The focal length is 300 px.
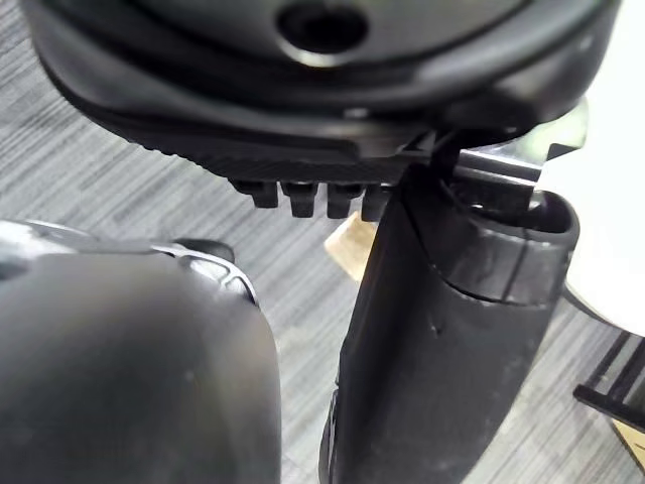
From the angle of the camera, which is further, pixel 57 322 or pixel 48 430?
pixel 57 322

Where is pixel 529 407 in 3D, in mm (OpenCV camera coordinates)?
(518, 403, 805)

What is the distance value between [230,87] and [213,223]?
56.6cm

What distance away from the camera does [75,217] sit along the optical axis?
1.735 ft

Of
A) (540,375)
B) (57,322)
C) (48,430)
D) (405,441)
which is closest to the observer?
(405,441)

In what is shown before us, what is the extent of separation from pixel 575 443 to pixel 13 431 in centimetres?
125.1

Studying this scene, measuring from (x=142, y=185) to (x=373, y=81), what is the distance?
619mm

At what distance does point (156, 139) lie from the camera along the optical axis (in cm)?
5.7

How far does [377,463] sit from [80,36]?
0.090 m

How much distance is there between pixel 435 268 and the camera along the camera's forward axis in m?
0.050

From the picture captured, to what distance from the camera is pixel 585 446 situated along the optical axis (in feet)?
2.973

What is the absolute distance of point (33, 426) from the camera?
8.7 cm

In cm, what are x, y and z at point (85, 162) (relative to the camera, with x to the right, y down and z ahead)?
(-43.8, -16.5, 52.4)

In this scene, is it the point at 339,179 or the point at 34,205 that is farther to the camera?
the point at 34,205

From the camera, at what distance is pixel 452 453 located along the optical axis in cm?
6.2

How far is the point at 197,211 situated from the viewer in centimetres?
56.1

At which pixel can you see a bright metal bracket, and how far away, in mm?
(503, 167), 55 mm

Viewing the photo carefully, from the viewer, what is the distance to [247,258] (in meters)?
0.585
